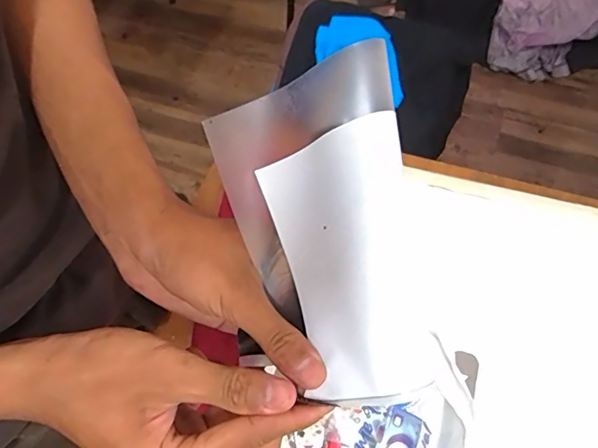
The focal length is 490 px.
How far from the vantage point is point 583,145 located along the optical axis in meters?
1.66

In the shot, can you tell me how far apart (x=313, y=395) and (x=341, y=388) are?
0.01 meters

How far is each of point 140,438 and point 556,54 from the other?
2.04 meters

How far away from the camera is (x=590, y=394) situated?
48.8cm

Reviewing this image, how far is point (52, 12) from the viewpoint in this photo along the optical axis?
299 mm

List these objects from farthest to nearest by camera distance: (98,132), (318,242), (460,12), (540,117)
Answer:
(460,12) → (540,117) → (98,132) → (318,242)

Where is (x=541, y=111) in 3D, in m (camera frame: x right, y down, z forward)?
(0.861, -0.401, 1.738)

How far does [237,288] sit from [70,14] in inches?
8.02

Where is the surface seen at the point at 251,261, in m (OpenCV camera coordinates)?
(-0.027, 0.021, 0.274)

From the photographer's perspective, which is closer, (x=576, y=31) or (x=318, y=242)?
(x=318, y=242)

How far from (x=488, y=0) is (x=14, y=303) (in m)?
1.97

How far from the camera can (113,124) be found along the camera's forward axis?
28.7 centimetres

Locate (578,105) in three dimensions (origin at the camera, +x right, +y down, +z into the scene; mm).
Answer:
(1028, -435, 1795)

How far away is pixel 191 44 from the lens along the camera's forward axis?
1.92 meters

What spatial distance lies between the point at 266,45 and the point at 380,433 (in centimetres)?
173.6

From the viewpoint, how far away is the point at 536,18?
1780 mm

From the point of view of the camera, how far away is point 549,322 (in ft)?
1.60

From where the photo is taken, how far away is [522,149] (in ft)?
5.60

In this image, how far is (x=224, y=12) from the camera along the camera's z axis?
2.00 m

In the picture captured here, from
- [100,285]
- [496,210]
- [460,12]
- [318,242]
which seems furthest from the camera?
[460,12]

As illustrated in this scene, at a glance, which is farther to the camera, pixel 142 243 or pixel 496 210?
pixel 496 210

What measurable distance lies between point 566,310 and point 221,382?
0.39 meters

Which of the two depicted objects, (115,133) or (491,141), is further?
(491,141)
